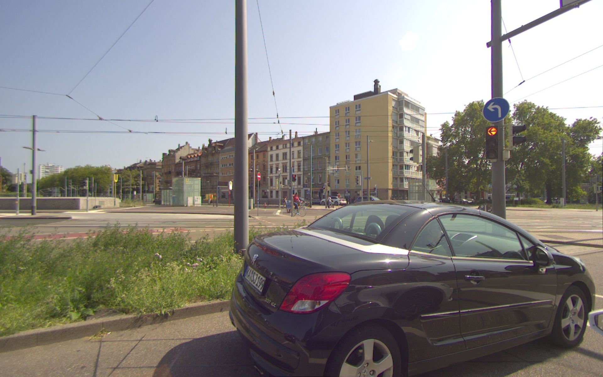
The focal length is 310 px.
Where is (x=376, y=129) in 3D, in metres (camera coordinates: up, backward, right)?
(12.75, -66.63, 15.65)

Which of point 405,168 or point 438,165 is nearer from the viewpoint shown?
point 438,165

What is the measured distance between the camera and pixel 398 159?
224 feet

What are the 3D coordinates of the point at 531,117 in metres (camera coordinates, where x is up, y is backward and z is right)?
(13.28, -58.46, 43.05)

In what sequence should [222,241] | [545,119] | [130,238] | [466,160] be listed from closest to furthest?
[130,238] < [222,241] < [545,119] < [466,160]

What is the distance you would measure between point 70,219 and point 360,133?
5905 cm

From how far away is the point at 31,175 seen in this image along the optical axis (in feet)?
75.1

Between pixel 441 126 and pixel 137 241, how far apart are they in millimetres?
71864

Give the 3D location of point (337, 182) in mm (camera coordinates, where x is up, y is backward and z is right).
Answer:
(1940, -73482, 8102)

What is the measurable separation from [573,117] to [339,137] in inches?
1959

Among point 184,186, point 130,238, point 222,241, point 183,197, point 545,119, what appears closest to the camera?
point 130,238

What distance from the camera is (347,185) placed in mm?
71815

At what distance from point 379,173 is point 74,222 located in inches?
2261

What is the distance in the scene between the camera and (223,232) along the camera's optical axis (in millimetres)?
7763

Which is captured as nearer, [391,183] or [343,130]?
[391,183]

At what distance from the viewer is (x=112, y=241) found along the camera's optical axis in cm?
606

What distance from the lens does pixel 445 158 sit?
62.6 metres

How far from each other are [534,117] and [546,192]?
17.8 metres

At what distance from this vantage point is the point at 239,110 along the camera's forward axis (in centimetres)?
604

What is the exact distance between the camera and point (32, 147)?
23.0m

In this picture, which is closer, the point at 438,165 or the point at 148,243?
the point at 148,243

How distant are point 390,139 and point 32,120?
58198 millimetres

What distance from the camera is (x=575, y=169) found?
6071 centimetres
